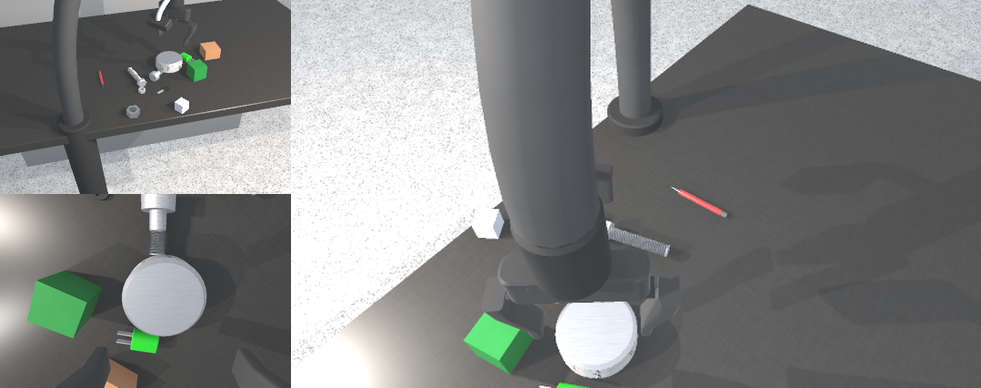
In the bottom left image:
### In gripper coordinates, how is the bolt seen at 158,209 offset from the fingertips in inches? Tell me briefly.
Estimate: 0.4 in to the left, 3.9 in up and 2.7 in forward.

### In the left-right direction, how far is the plug seen at 140,341 from the fingers in inches? Tell me briefly.
1.2 in to the left or so.

### how far ahead of the gripper tips is the plug seen at 140,341 along its axis
Report lengths in inches. Tell me briefly.
Looks like 2.7 in.

